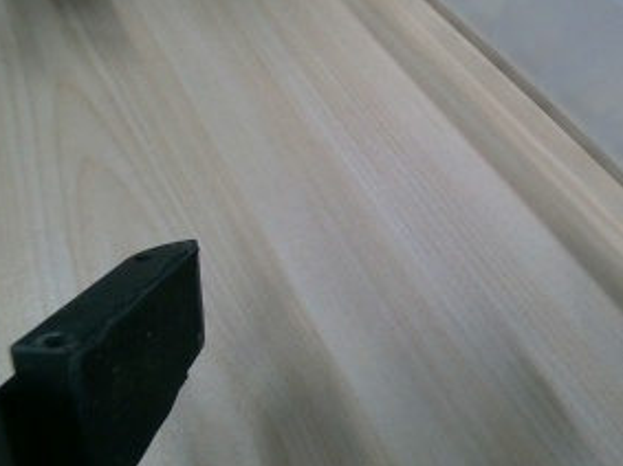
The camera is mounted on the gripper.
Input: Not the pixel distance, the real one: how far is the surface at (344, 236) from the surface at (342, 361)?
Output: 3.7 centimetres.
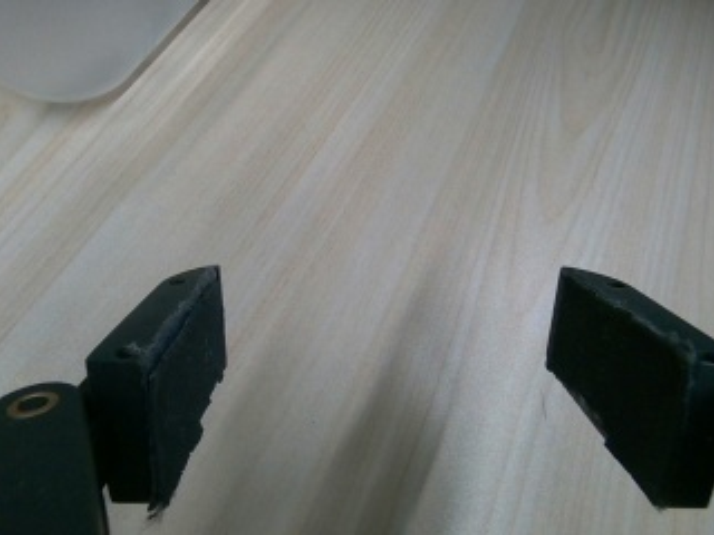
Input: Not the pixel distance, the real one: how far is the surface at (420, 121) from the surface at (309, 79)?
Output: 4.3 centimetres.
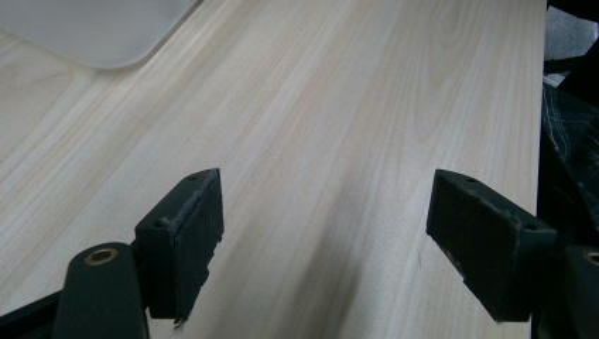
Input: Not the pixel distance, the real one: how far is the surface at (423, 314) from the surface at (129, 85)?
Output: 16.9 centimetres.
